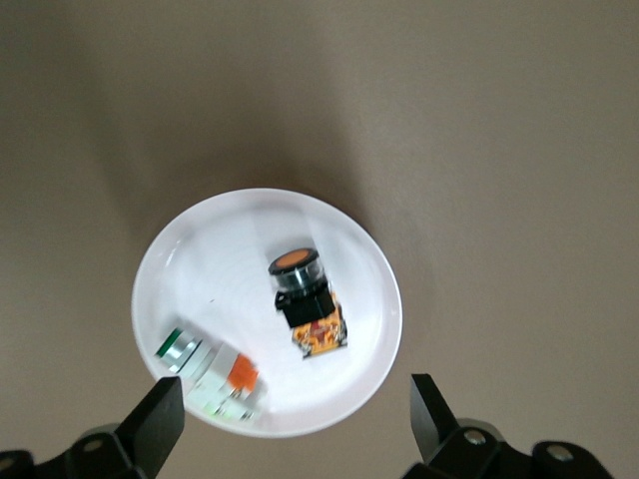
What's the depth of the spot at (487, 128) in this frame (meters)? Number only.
0.247
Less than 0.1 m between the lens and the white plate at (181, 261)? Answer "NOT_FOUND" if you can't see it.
Nope
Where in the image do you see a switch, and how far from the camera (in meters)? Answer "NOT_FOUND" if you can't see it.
(305, 297), 0.248 m
